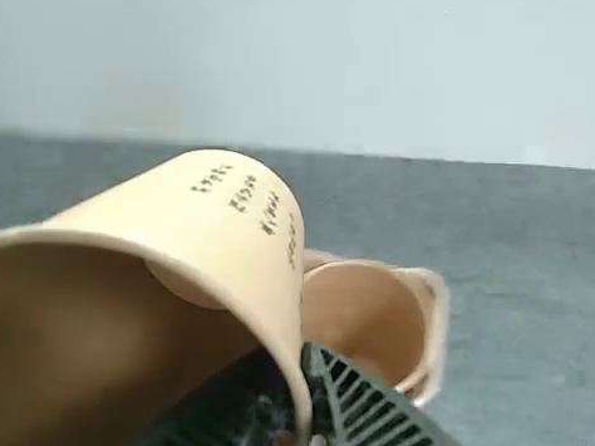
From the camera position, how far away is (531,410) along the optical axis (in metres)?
0.39

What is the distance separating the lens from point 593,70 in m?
0.47

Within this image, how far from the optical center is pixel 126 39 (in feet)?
1.66

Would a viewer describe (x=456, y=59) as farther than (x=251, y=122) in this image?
No

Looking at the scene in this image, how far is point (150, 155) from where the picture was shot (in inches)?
22.64

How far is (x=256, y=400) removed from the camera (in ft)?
0.35

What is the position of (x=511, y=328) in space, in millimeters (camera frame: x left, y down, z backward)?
(-169, 83, -433)

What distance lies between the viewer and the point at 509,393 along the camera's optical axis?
398mm

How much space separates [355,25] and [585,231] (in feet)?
0.89

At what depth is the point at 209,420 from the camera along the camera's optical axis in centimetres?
9.9

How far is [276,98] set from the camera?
530mm

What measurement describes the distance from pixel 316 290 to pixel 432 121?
0.956 feet

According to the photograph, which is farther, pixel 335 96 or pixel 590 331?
pixel 335 96

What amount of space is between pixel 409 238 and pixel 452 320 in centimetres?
8.9

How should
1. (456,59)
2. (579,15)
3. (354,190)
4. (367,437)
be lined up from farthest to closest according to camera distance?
(354,190) → (456,59) → (579,15) → (367,437)

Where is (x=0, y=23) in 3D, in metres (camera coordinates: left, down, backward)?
(0.251, -0.169, -0.508)

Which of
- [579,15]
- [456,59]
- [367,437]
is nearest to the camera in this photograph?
[367,437]

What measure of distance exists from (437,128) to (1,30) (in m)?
0.39

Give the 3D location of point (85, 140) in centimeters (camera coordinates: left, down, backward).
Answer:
(21.1, -8.3, -59.1)

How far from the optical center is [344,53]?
1.596ft

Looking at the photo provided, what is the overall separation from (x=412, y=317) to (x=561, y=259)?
0.27 m

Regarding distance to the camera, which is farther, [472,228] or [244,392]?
[472,228]

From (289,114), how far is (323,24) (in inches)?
3.89
